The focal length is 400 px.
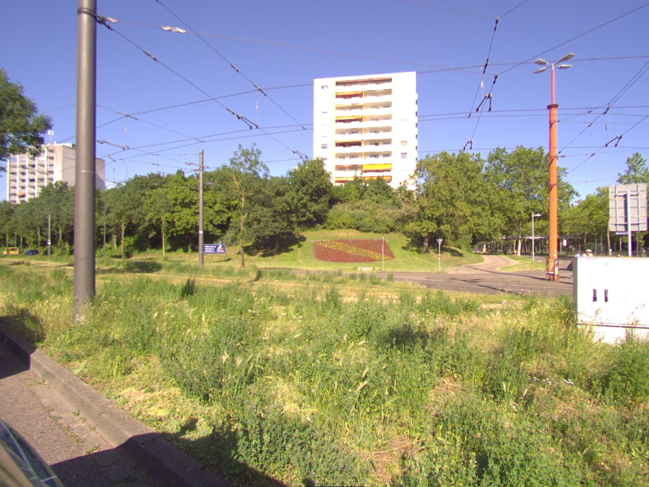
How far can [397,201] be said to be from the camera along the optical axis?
59478 millimetres

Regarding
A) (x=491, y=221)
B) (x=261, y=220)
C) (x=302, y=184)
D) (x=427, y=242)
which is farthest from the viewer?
(x=491, y=221)

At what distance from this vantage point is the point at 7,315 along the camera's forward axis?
8022mm

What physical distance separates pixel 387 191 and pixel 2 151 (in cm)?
5152

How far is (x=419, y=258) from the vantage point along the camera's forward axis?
45833 millimetres

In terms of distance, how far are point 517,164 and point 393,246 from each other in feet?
116

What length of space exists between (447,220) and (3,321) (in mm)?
42616

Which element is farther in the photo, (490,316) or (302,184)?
(302,184)

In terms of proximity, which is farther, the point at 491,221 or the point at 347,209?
the point at 491,221

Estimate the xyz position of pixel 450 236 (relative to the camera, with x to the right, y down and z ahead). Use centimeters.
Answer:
(1550, -85, 4906)

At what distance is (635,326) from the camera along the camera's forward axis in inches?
243

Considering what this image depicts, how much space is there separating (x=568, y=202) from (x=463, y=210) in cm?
3234

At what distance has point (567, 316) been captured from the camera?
6791 mm

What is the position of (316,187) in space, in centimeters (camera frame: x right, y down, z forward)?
(-92, -701, 5245)

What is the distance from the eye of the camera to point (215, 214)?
55.0 meters

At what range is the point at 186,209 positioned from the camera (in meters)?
60.0

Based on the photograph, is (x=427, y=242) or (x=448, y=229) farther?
(x=427, y=242)

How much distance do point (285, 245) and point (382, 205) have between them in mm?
16904

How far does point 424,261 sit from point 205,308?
1533 inches

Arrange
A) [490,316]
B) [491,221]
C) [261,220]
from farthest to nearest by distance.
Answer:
[491,221], [261,220], [490,316]

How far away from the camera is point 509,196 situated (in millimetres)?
70040

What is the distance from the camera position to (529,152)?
67481 mm

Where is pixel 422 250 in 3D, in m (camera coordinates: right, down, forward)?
(11.65, 0.83, 47.76)
